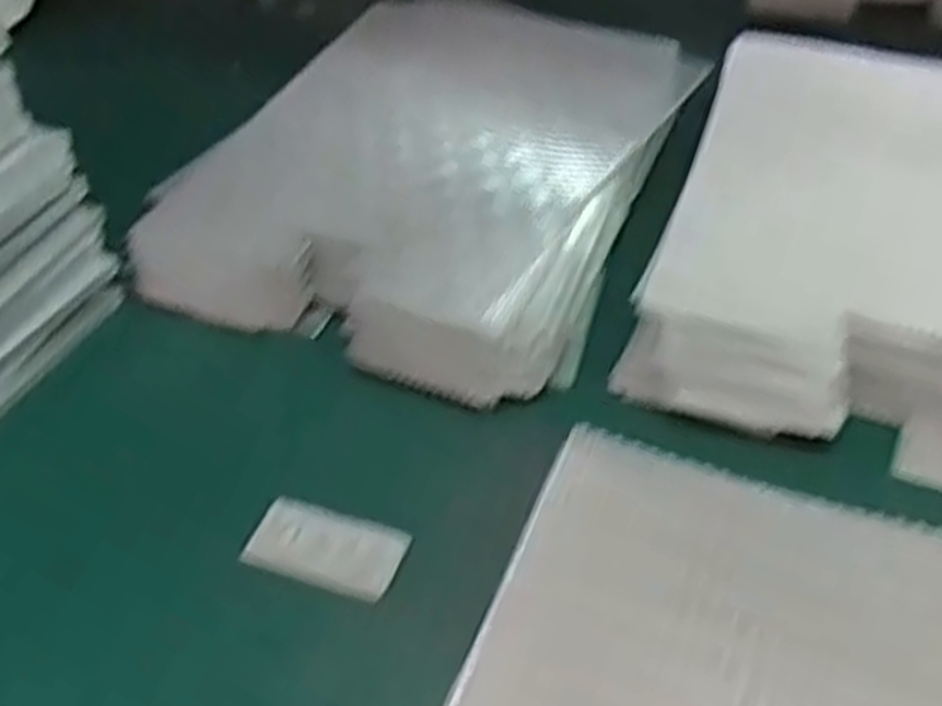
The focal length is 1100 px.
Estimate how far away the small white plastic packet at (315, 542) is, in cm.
57.2
